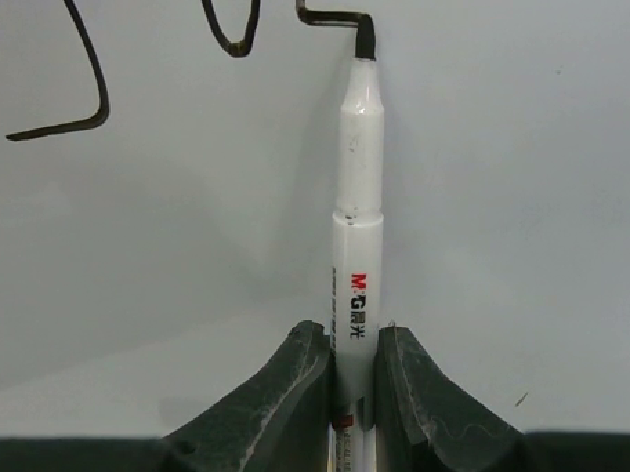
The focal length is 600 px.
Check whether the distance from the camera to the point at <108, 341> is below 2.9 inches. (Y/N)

N.

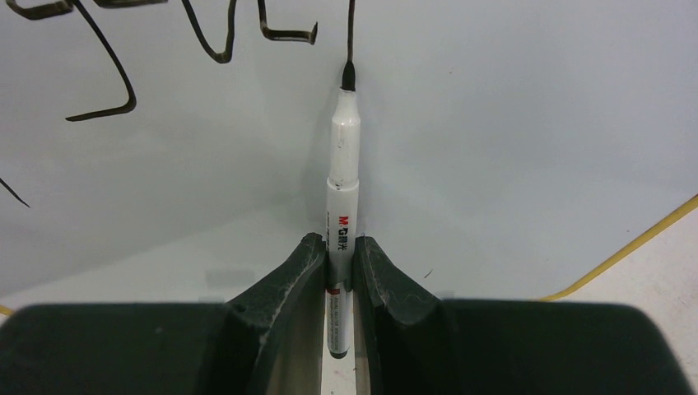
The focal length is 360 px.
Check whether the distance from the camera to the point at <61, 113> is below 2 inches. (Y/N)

N.

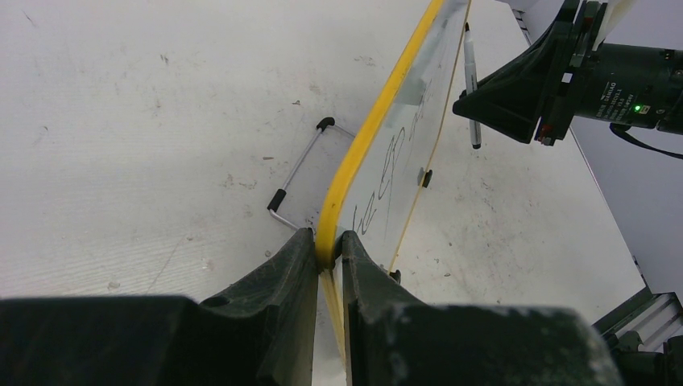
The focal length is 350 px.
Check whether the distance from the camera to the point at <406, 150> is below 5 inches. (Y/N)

N.

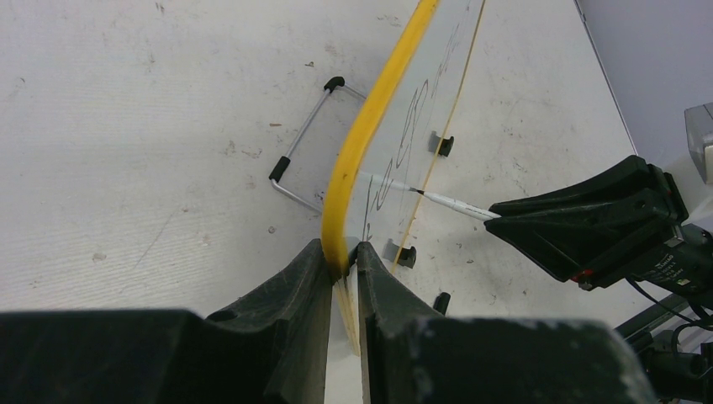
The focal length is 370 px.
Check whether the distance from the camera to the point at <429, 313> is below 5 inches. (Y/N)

Y.

